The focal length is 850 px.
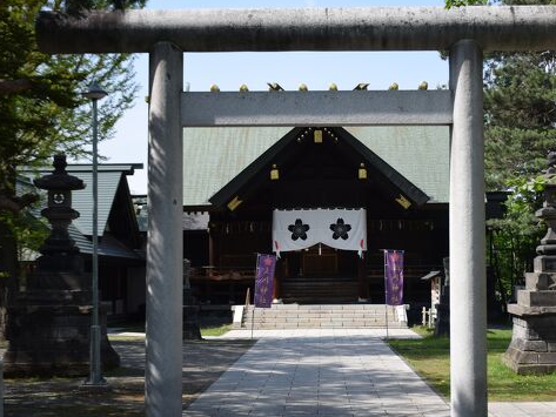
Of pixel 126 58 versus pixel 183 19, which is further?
pixel 126 58

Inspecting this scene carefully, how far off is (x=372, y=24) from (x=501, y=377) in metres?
7.74

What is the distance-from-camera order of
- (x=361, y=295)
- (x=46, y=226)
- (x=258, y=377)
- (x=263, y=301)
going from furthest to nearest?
1. (x=361, y=295)
2. (x=263, y=301)
3. (x=46, y=226)
4. (x=258, y=377)

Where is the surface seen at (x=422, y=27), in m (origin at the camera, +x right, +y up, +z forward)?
(1.41, 1.77, 8.24)

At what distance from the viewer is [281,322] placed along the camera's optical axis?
28.6 m

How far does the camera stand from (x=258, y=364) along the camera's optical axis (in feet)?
55.6

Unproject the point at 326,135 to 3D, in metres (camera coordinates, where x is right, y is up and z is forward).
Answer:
(1.75, 2.65, 30.81)

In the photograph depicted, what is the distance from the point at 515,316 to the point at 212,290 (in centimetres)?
1894

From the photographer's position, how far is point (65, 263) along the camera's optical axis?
629 inches

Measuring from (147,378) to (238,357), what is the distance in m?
10.4

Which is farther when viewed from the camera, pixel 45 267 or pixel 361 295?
pixel 361 295

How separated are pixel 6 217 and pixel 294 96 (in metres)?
10.2

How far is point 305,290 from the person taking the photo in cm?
3190

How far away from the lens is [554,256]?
48.7ft

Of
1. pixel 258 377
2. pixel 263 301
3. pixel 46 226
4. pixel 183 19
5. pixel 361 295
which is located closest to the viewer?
pixel 183 19

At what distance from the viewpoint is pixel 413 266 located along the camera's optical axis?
30.9 meters

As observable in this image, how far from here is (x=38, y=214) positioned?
27076 millimetres

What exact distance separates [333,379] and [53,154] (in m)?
11.0

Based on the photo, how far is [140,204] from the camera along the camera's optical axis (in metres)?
38.6

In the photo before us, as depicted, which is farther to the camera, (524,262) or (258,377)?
(524,262)

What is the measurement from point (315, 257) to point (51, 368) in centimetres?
1922

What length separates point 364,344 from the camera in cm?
2150

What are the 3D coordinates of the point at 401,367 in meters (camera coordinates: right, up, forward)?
(2.34, -3.01, 15.97)
